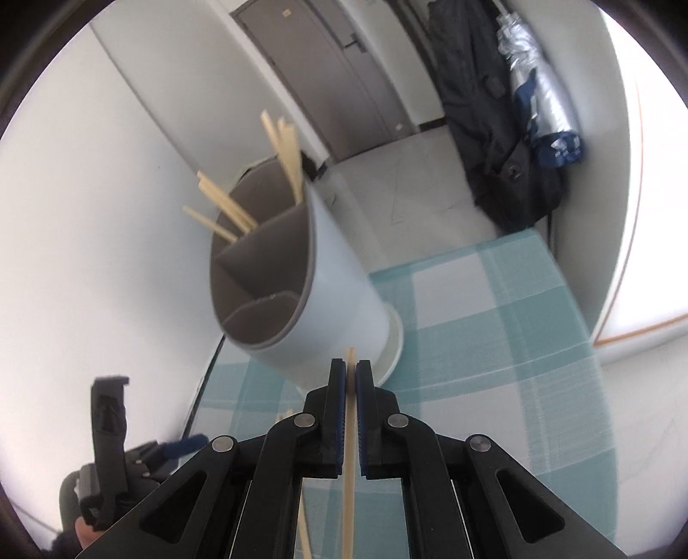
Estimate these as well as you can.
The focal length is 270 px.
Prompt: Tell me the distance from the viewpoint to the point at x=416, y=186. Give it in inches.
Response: 51.8 in

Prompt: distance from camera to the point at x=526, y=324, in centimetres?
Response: 17.9 cm

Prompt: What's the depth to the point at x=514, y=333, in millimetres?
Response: 181 mm

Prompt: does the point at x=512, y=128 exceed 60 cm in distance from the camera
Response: no

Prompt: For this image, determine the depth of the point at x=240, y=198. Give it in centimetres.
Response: 19.6 cm

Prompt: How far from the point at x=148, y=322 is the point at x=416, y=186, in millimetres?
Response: 1426 mm

